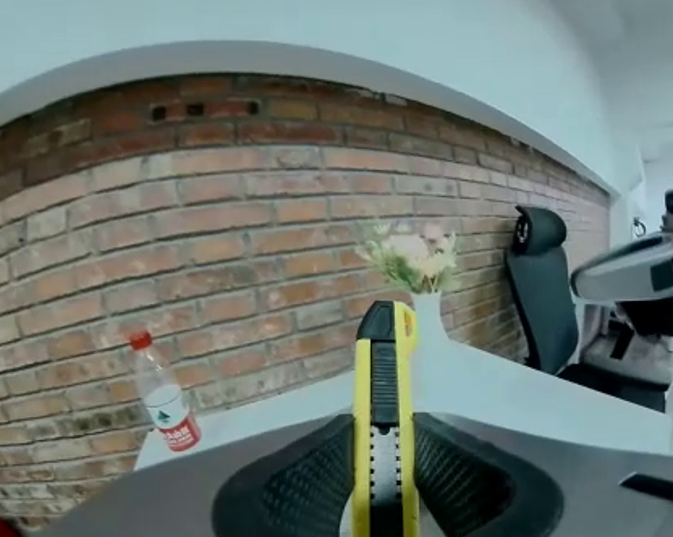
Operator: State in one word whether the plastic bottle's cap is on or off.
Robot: On
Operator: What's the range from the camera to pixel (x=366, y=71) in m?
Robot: About 0.447 m.
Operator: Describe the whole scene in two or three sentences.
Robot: A robot gripper with dark, textured fingers holds a yellow and black utility knife above a white surface. A clear plastic bottle with a red cap and a white vase of pale flowers stand in front of a brick wall. A black office chair with a headrest is on the right, near part of a white machine.
